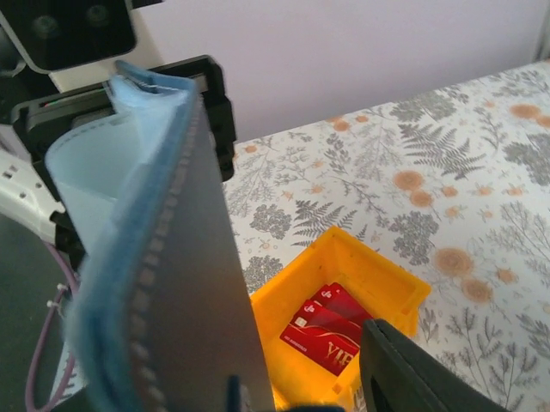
The along-axis distance from the fingertips to the orange bin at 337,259 works out to 27.9 cm.
To line up with the red credit card at 332,296, the gripper must shift right.
Moving straight along its axis, the tool tip reaches the level of the red credit card at 332,296 after 25.5 cm.
In this image, the orange bin sits on the gripper's right.
